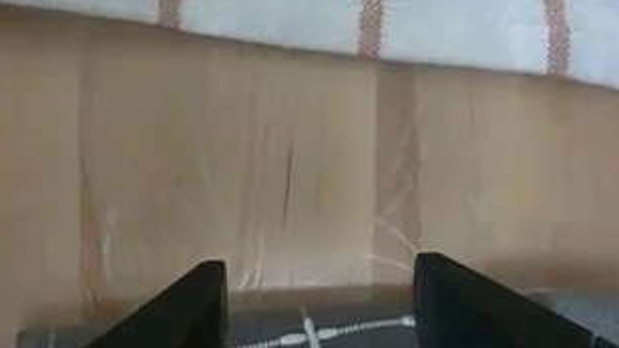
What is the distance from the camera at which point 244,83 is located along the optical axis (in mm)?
191

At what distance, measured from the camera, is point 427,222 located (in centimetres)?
20.1

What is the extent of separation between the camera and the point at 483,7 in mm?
199

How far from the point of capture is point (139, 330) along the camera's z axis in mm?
74

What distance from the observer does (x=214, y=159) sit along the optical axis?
0.191m

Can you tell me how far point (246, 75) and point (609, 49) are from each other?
0.371 ft

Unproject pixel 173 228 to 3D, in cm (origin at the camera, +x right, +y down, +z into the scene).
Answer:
(-4.0, 1.6, 19.0)

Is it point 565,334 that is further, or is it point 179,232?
point 179,232

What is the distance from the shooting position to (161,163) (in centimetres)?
18.9

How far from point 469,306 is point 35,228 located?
0.141 m

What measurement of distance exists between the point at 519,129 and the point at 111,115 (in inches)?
4.85

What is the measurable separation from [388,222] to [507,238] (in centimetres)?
3.8

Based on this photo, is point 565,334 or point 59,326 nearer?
point 565,334

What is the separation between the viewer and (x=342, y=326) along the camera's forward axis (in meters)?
0.183

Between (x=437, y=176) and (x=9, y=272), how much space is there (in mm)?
130

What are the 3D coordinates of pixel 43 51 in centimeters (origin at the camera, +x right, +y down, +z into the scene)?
(-7.7, -3.5, 18.2)

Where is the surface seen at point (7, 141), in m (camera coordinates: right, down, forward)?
(-0.087, -0.009, 0.182)

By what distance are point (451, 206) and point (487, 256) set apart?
0.064 feet

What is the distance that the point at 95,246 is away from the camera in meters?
0.187

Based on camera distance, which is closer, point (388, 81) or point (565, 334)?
point (565, 334)

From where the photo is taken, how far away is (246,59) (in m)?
0.191
